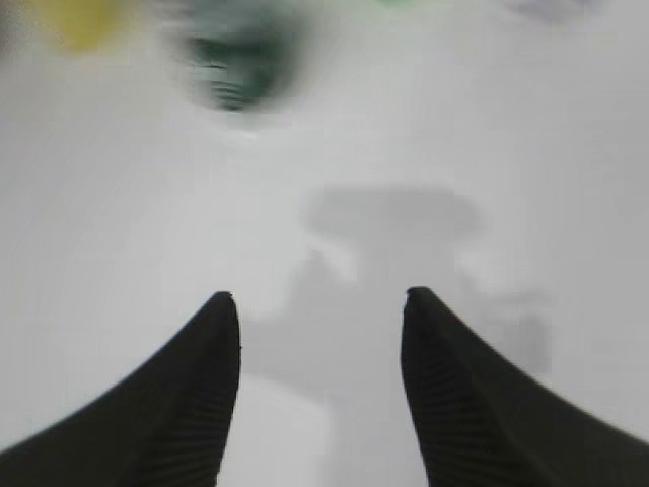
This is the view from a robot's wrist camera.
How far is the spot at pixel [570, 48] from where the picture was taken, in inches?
10.5 inches
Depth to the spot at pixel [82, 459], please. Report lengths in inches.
2.4 inches
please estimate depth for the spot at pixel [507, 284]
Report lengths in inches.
9.2 inches
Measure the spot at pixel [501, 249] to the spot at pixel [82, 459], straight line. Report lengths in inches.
8.3 inches
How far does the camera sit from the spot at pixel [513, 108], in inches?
10.2 inches
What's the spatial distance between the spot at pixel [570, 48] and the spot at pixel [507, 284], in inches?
5.2 inches
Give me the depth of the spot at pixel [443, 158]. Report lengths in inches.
10.1 inches
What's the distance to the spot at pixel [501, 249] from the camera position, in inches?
9.4 inches
